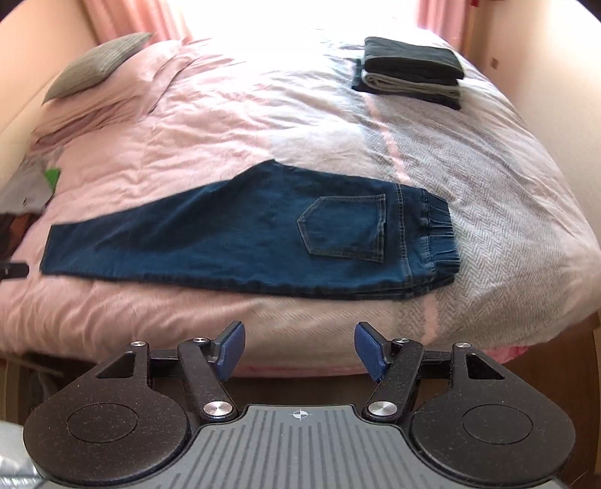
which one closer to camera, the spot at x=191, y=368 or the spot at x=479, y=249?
The spot at x=191, y=368.
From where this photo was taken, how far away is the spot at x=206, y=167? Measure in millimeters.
Approximately 566 millimetres.
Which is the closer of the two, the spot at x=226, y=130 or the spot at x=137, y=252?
The spot at x=137, y=252.
